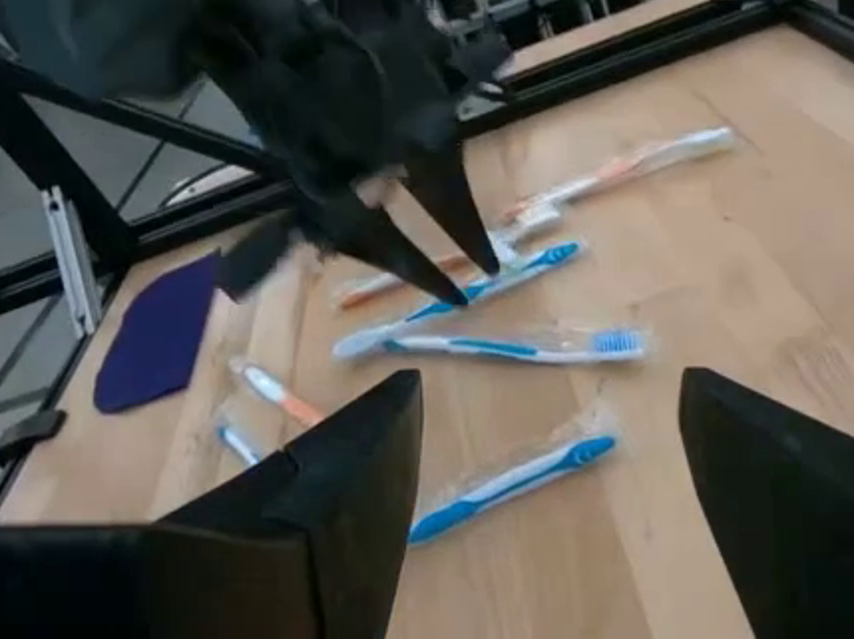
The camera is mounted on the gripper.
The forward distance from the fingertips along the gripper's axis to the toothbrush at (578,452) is 0.18 meters.
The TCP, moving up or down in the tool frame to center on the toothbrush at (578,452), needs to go 0.14 meters down.
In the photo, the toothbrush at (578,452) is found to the right of the gripper.
